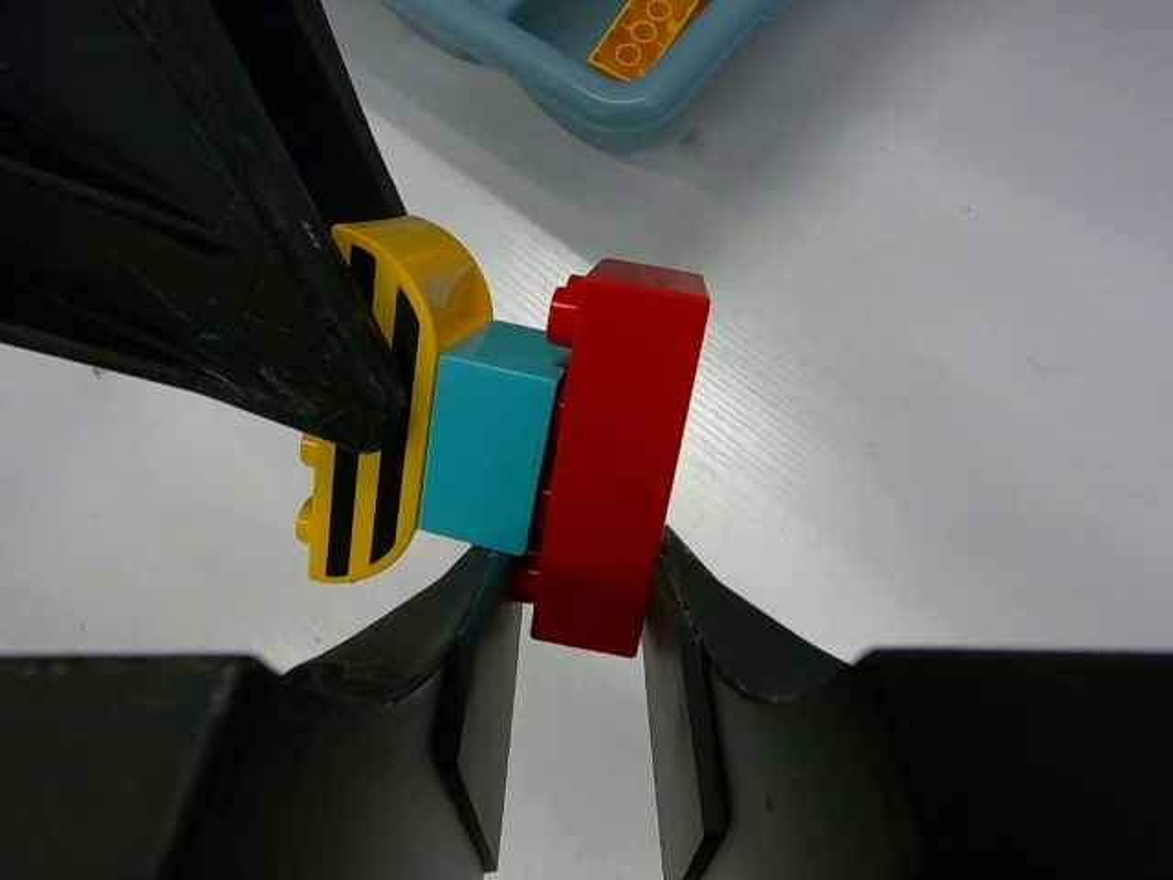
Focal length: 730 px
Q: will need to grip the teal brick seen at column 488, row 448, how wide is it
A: 0.019 meters
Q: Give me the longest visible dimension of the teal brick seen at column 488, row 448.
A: 0.040 meters
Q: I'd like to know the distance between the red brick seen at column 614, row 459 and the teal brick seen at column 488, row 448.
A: 0.021 meters
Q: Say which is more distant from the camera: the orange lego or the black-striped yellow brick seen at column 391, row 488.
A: the orange lego
